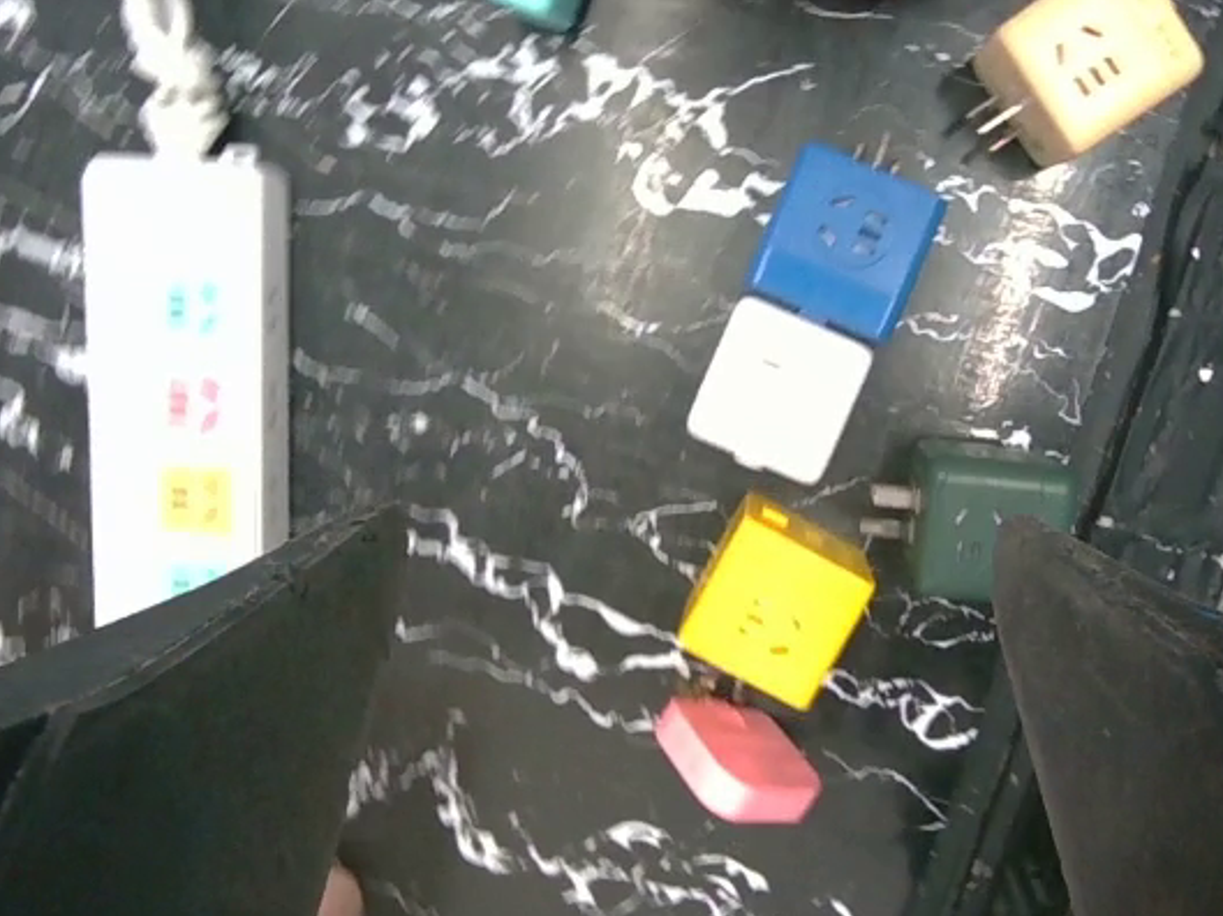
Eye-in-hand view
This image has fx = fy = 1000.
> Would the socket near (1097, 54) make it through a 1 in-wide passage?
no
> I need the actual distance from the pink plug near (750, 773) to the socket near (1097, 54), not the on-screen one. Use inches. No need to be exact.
12
